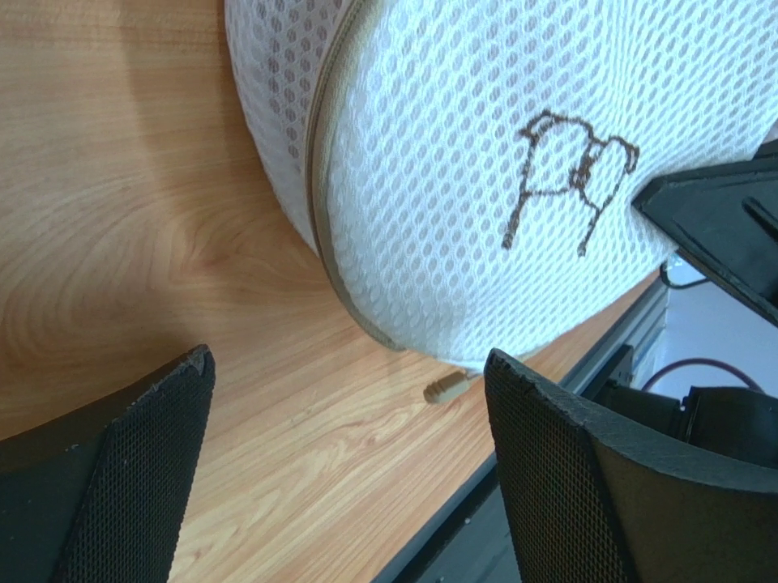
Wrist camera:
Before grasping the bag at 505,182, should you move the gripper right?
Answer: Yes.
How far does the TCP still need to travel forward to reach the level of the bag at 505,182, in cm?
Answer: 3.3cm.
